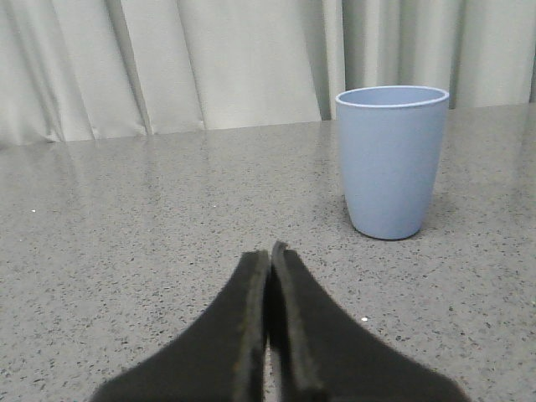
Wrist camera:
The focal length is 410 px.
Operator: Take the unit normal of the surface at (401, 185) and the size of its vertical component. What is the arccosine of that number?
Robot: 82°.
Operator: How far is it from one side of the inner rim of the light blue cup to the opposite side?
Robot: 0.07 m.
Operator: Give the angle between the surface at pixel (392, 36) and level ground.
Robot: 89°.
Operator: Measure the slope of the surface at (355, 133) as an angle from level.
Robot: 85°.
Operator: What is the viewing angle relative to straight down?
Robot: 66°.
